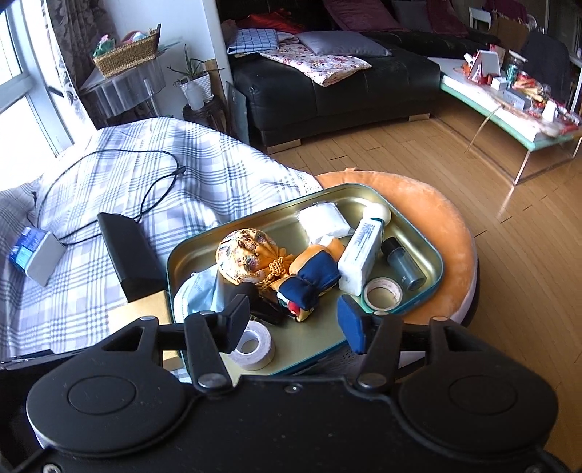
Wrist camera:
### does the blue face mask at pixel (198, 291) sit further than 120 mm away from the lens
Yes.

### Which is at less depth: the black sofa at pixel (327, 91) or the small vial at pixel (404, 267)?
The small vial.

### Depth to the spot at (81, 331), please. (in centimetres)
~29.0 cm.

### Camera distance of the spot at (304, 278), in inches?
~11.0 in.

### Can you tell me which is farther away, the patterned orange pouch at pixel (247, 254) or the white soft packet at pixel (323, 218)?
The white soft packet.

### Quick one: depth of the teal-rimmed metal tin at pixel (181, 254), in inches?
~13.4 in.

